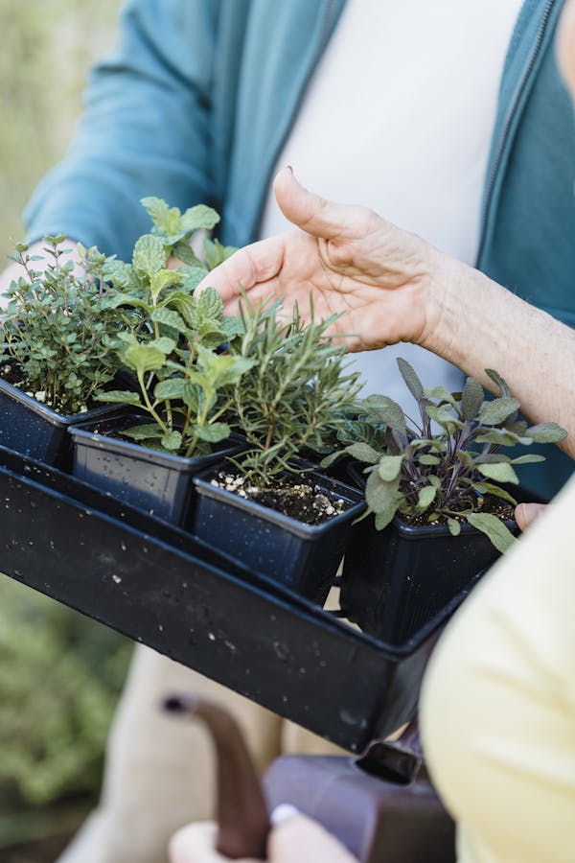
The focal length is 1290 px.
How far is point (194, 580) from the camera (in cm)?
60.4
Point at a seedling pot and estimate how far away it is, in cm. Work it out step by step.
Pixel: (409, 573)
Opposite edges: (340, 598), (517, 531)
Size in the image = √((517 − 340)² + (598 − 531)²) = 189 px
True size ≈ 9.6 cm
Depth = focal length × true size / size in the image = 1290 × 9.6 / 189 = 65.5 cm
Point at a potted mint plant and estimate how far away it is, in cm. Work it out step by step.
Pixel: (164, 371)
Opposite edges: (147, 509), (187, 210)
Size in the image = √((187 − 147)² + (509 − 210)²) = 302 px
True size ≈ 15.5 cm
Depth = focal length × true size / size in the image = 1290 × 15.5 / 302 = 66.2 cm
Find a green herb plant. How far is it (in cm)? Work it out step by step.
Pixel: (447, 454)
Opposite edges: (324, 464), (565, 433)
Size in the image = √((565 − 324)² + (464 − 433)²) = 243 px
True size ≈ 12.6 cm
Depth = focal length × true size / size in the image = 1290 × 12.6 / 243 = 66.9 cm
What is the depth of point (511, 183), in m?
0.813
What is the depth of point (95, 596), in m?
0.637
